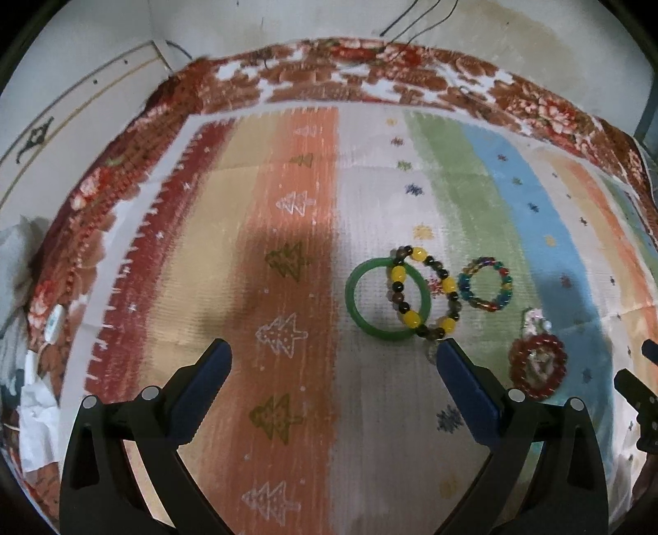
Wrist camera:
range to the spot at (313,258) (centimetres) ... 23.1
lens-to-spot at (429,110) distance (centimetres) ... 39.7
distance from the spot at (183,126) to the spot at (189,254) (centimetres) ... 36.0
the spot at (429,110) distance from the spot at (366,331) (centimetres) ... 44.5
